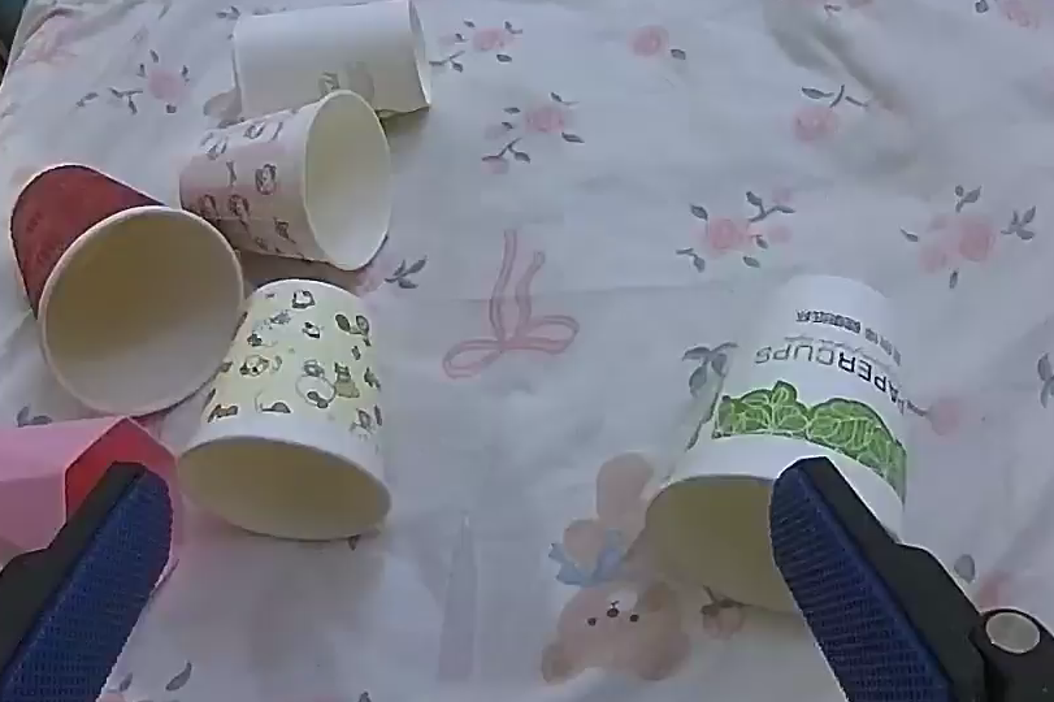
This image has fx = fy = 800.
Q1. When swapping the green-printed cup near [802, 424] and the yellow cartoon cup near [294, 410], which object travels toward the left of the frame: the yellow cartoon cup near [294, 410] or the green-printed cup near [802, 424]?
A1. the green-printed cup

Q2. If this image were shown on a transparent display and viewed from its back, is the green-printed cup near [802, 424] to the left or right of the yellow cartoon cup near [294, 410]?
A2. left

